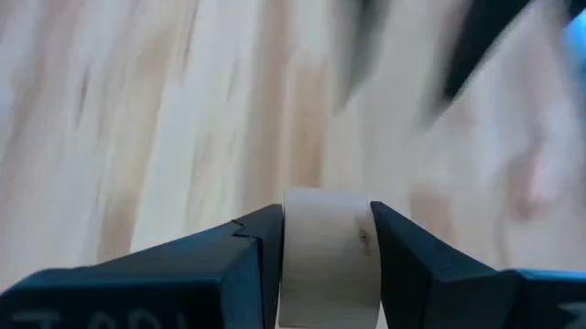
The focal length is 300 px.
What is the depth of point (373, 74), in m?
0.35
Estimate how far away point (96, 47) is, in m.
0.33
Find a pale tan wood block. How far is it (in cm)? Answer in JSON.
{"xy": [327, 256], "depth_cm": 8.8}
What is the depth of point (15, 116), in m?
0.30
